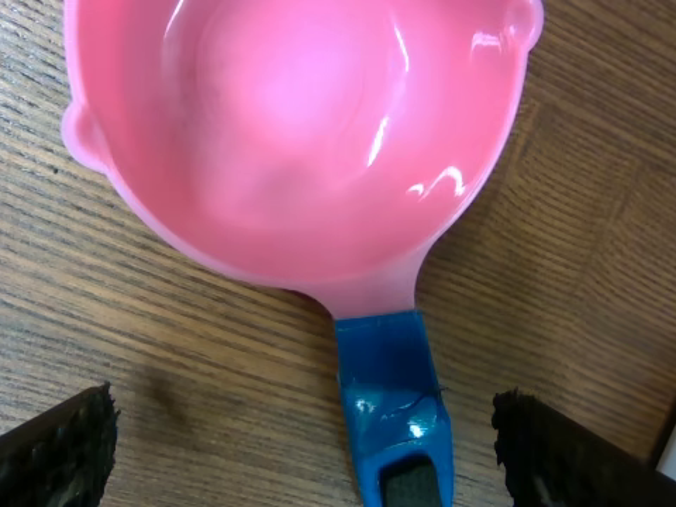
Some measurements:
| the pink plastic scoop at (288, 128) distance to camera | 4.0 in |
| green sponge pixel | not found |
